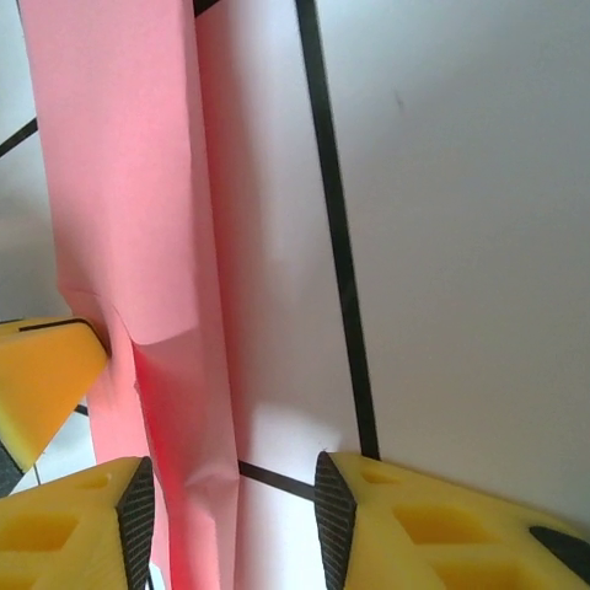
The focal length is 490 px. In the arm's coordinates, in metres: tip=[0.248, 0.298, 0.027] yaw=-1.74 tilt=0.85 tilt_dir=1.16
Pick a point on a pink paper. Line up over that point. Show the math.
Pink paper: pixel (114, 62)
Going straight down, the gripper lands at: (290, 446)
Gap right in the image ≈ -0.045 m
Gap up in the image ≈ 0.081 m
Image right, in the arm's axes = (cos(yaw), sin(yaw)) = (cos(-1.74), sin(-1.74)) = (-0.168, -0.986)
Image up, in the arm's axes = (-sin(yaw), cos(yaw)) = (0.986, -0.168)
Move = gap right × image right + gap up × image up = -0.045 × (-0.168, -0.986) + 0.081 × (0.986, -0.168) = (0.087, 0.031) m
New position = tip + move = (0.248, 0.298) + (0.087, 0.031) = (0.335, 0.329) m
Length of the move = √(0.087² + 0.031²) = 0.092 m
Lined up to begin with (within 0.02 m)? 0.092 ≥ 0.02, so no
